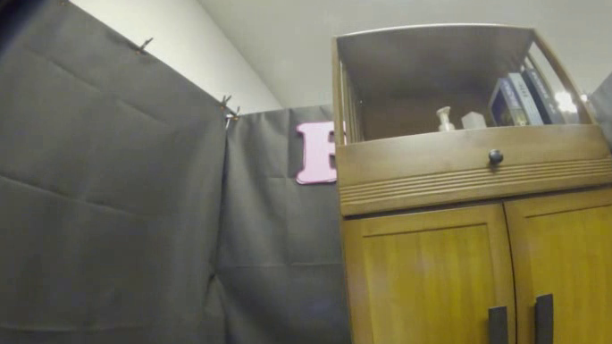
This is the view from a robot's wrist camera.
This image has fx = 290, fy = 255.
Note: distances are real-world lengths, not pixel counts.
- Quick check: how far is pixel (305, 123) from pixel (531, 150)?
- About 1.17m, straight-line.
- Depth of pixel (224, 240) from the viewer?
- I'd estimate 1.31m.
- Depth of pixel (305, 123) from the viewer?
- Estimated at 1.51m.
